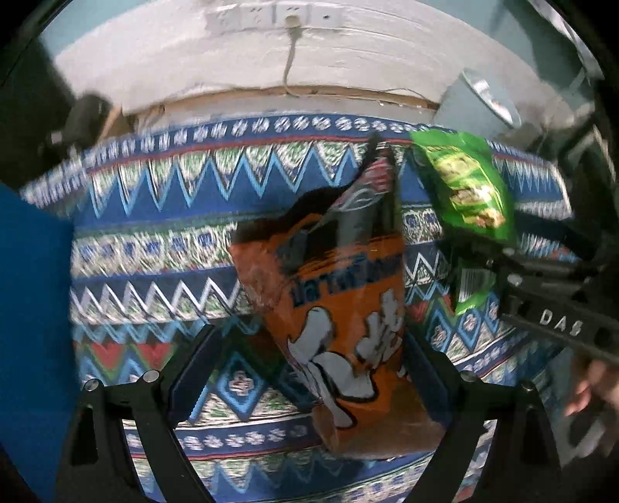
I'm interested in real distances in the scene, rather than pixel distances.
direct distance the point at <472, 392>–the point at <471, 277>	11 centimetres.
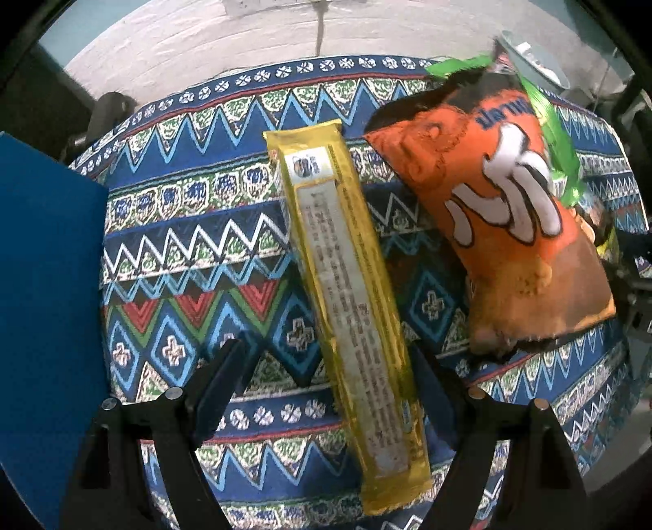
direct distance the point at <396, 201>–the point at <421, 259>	4 centimetres.
